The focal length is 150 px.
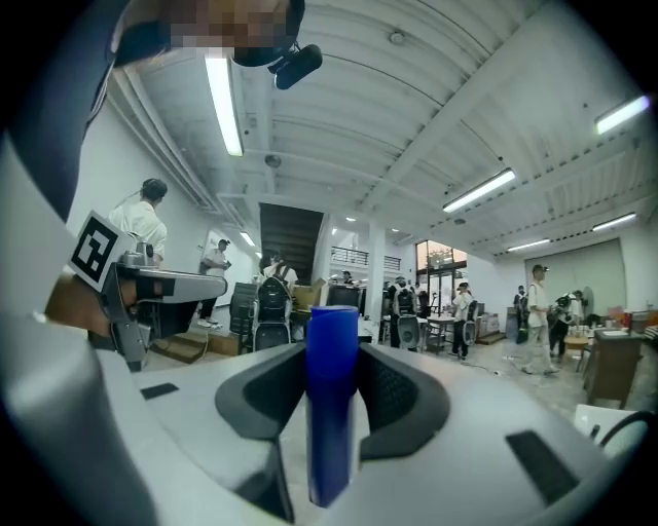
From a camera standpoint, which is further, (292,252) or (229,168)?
(292,252)

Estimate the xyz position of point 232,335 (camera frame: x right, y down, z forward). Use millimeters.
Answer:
(-1644, 1168, 2210)

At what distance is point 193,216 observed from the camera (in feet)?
8.347

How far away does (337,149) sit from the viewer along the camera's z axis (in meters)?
1.792

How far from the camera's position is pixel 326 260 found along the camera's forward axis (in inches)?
114.51

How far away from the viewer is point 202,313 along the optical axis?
95.88 inches

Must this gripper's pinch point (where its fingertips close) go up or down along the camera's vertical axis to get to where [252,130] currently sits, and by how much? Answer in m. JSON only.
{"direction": "up", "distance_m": 1.768}

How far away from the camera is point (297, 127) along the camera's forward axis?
148.0 cm

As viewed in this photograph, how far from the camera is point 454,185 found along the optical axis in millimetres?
1987

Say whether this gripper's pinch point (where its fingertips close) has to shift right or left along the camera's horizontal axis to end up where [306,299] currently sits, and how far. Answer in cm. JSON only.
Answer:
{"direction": "left", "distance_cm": 42.7}

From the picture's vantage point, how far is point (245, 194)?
8.106 feet

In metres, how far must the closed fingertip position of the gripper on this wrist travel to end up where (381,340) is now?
3.305

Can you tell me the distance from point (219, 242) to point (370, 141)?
10.108 ft

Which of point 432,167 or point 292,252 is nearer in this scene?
point 432,167

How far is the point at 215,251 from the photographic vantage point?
106.06 inches

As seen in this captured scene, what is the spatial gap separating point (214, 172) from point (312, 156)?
6.005 ft

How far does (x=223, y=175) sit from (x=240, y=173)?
373 millimetres

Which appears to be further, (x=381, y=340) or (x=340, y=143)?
(x=381, y=340)

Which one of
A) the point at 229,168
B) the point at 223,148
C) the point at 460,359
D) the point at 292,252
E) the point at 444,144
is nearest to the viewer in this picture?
the point at 444,144

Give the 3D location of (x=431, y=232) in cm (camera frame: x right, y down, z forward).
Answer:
(256.3, -85.0, 350.6)

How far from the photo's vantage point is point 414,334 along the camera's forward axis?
2007 millimetres

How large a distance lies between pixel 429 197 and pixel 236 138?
10.130 ft

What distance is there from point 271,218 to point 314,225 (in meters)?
0.976

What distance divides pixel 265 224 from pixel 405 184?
2.980m

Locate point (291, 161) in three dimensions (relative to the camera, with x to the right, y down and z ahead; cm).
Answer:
(-59.7, -157.6, 204.1)

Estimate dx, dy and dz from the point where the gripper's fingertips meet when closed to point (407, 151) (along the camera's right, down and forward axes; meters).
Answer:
(0.986, -1.518, 1.484)

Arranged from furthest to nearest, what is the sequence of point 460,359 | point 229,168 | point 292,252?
point 292,252 > point 460,359 > point 229,168
